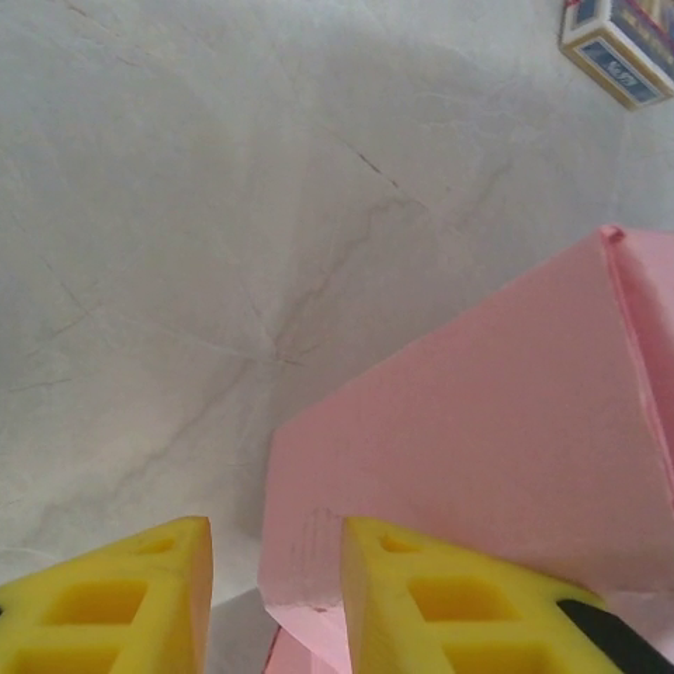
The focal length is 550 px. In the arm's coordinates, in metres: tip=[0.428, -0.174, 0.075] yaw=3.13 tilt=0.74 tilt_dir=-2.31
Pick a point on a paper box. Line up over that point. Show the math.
Paper box: pixel (624, 42)
Going straight down, the gripper lands at: (165, 493)
Gap right in the picture ≈ 0.177 m
Gap up in the picture ≈ 0.160 m
Picture right, in the arm's axes = (cos(yaw), sin(yaw)) = (cos(3.13), sin(3.13)) = (-1.000, 0.012)
Picture up, in the arm's axes = (-sin(yaw), cos(yaw)) = (-0.012, -1.000)
Move = gap right × picture right + gap up × picture up = 0.177 × (-1.000, 0.012) + 0.160 × (-0.012, -1.000) = (-0.179, -0.158) m
Goal = tip + move = (0.428, -0.174) + (-0.179, -0.158) = (0.249, -0.332) m
Length of the move = √((-0.179)² + (-0.158)²) = 0.239 m
Lined up to begin with (within 0.02 m)? 0.239 ≥ 0.02, so no
